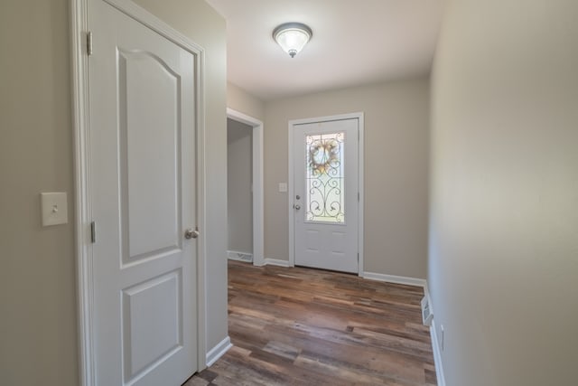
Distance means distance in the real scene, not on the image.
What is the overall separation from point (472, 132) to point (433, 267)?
160cm

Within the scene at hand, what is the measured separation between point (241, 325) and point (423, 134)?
9.20 ft

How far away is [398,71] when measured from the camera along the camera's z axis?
9.52 ft

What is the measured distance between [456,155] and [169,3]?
179 centimetres

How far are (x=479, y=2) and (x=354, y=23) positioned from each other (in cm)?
123

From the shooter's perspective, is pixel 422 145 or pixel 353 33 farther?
pixel 422 145

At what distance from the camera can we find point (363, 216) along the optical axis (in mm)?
3398

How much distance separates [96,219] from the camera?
116cm

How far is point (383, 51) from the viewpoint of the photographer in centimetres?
245

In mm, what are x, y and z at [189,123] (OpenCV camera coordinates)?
(-613, -427, 1624)

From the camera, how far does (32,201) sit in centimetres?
97

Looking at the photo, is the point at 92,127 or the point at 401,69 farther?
the point at 401,69

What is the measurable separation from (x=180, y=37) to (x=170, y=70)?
0.74ft

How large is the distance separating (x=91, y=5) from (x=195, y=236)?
1218mm

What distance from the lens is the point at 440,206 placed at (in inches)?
76.5

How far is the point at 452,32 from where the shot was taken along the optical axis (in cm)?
149

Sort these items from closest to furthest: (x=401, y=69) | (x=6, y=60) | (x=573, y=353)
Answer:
(x=573, y=353) → (x=6, y=60) → (x=401, y=69)

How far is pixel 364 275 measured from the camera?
339cm

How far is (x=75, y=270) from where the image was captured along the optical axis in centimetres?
109

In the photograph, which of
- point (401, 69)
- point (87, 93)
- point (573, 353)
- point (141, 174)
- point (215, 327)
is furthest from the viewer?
point (401, 69)

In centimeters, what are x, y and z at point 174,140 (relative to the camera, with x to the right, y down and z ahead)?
(-66, -30, 154)

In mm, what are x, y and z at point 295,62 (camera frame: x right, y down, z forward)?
(69, -1317, 2678)

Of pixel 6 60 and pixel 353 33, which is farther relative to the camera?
pixel 353 33
